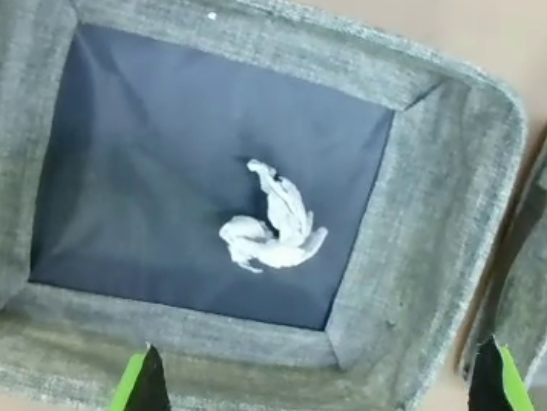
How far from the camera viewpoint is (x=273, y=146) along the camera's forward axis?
1.110ft

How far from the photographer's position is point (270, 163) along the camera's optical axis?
1.120 feet

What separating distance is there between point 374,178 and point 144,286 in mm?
164

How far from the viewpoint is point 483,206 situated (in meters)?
0.29

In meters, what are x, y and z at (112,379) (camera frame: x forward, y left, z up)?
(0.296, 0.092, -0.098)

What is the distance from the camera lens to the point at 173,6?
29.3cm

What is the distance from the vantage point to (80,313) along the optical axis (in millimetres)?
338

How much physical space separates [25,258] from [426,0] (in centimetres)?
30.4

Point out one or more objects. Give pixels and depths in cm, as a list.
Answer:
- paper wad (273, 223): 34.7 cm

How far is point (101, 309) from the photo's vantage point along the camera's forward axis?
342 millimetres

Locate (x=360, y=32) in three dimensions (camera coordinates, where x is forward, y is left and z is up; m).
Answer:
(0.244, -0.040, 0.079)

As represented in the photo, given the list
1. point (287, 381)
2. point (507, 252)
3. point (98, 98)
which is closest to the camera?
point (98, 98)

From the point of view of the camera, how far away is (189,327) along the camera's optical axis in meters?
0.36

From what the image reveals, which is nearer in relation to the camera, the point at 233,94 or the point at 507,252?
the point at 233,94

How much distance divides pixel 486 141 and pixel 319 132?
0.336ft

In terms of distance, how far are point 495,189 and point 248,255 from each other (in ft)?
0.52

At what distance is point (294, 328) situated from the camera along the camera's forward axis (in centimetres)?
37.5

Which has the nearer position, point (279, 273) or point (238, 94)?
point (238, 94)
